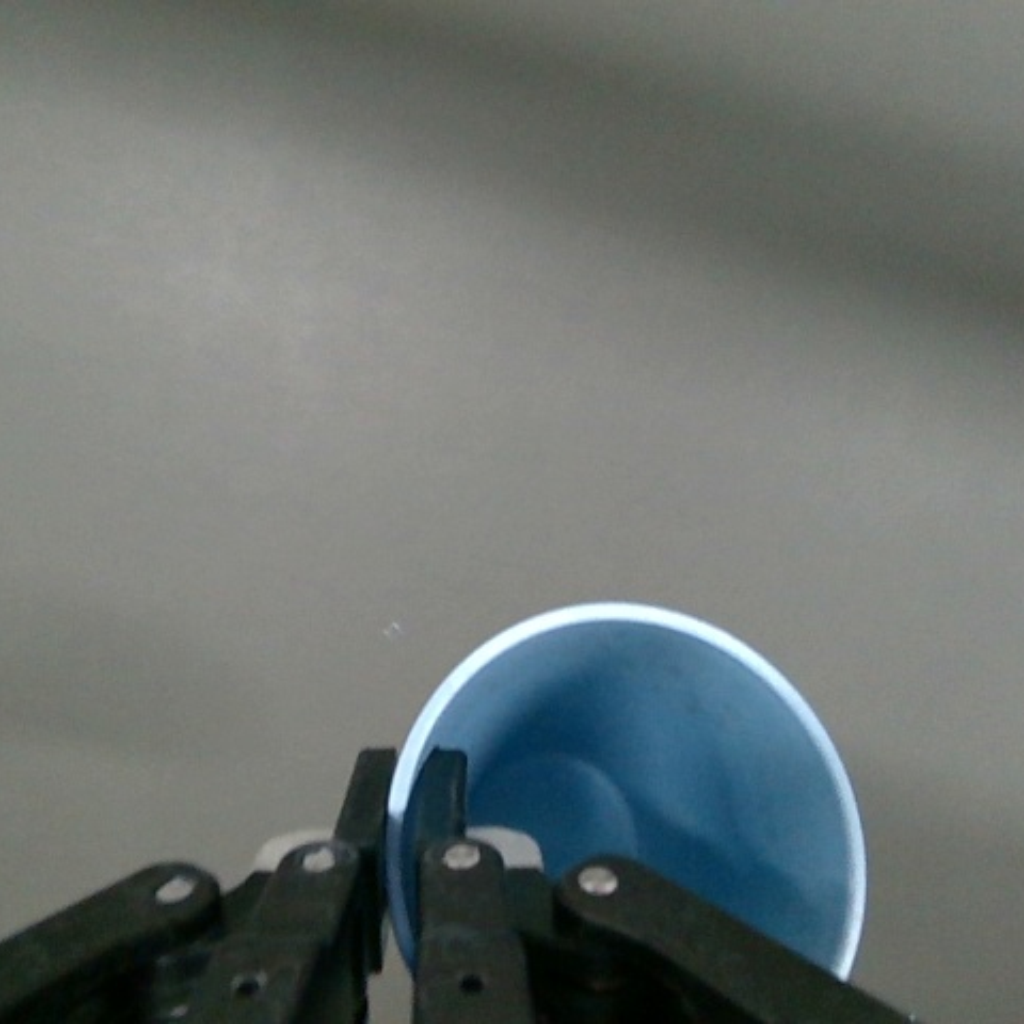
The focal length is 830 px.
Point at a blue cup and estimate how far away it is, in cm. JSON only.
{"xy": [626, 730], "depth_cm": 19.0}
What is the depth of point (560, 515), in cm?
50.4
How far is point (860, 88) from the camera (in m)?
0.494
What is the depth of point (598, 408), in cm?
50.1
